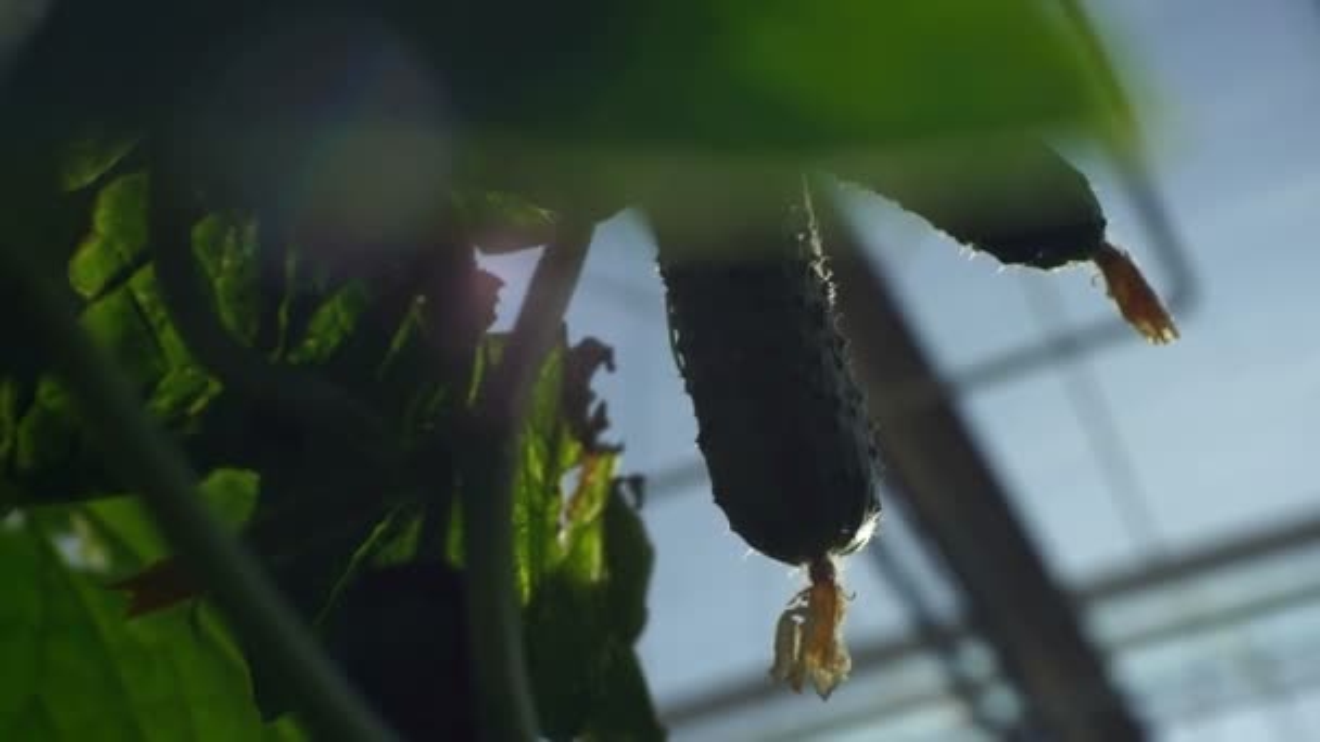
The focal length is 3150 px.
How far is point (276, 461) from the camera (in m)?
0.653
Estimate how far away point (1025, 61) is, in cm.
34.0
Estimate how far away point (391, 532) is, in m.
0.656
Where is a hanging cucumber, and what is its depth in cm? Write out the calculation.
Pixel: (780, 417)
Edges: (745, 231), (828, 695)
Span in the image = √((828 − 745)² + (695 − 231)²) = 471 px
Actual span ≈ 9.5 cm
Distance = focal length × actual span ÷ span in the image = 3150 × 9.5 ÷ 471 = 63.5 cm
